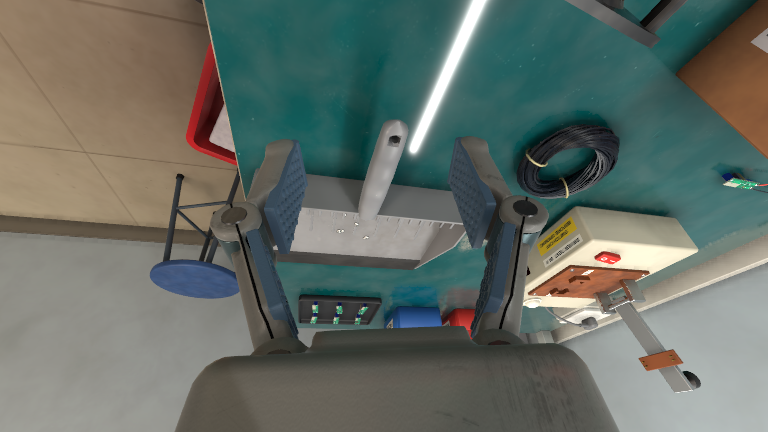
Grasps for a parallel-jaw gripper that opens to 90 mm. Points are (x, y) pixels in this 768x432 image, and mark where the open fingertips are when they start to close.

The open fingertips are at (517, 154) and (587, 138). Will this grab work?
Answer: No

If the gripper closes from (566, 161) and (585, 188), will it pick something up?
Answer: Yes

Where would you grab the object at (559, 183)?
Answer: [[509, 185], [547, 167]]

